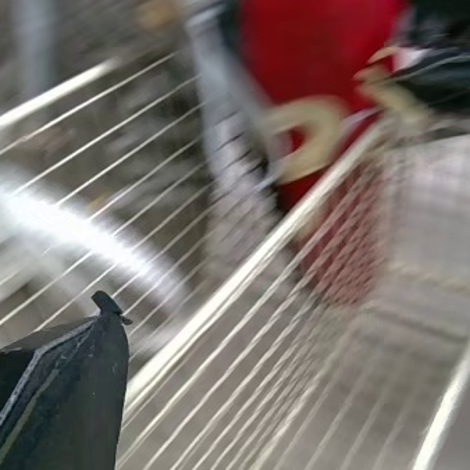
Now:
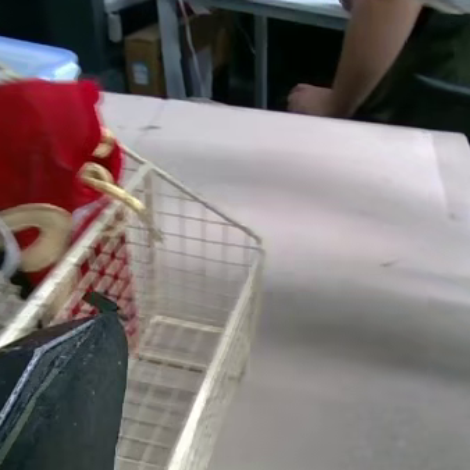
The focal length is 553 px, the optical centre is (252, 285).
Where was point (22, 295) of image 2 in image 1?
[276, 215]
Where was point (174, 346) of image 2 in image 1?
[408, 300]
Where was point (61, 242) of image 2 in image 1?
[326, 154]
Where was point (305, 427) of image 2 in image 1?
out of view
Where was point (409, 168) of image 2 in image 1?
out of view
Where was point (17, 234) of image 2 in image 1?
[282, 142]
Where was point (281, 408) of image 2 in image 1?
out of view
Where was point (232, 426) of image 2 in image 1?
out of view
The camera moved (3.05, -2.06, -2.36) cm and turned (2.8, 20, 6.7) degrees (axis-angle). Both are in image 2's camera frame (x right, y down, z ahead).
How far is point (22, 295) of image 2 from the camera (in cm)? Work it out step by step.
Match in image 1: (276, 215)
Lens distortion: small
Without the rotation = (276, 215) rotated by (-2.8, -20, -6.7) degrees = (71, 249)
Parallax in x = 71 − 22 = 49 px
Pixels from centre = 71 − 252 = -181 px
Depth = (focal length × move right − pixels from centre × move ahead) / parallax = (553 × 3.05 − (-181) × (-2.36)) / 49 = (1686.65 − 427.16) / 49 = 1259.49 / 49 = 25.7 cm
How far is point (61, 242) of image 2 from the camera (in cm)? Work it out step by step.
Match in image 1: (326, 154)
Lens distortion: small
Without the rotation = (326, 154) rotated by (-2.8, -20, -6.7) degrees = (117, 184)
Parallax in y = 184 − 242 = -58 px
Pixels from centre = 184 − 285 = -101 px
Depth = (focal length × move down − pixels from centre × move ahead) / parallax = (553 × (-2.06) − (-101) × (-2.36)) / (-58) = (-1139.18 − 238.36) / (-58) = -1377.54 / (-58) = 23.8 cm
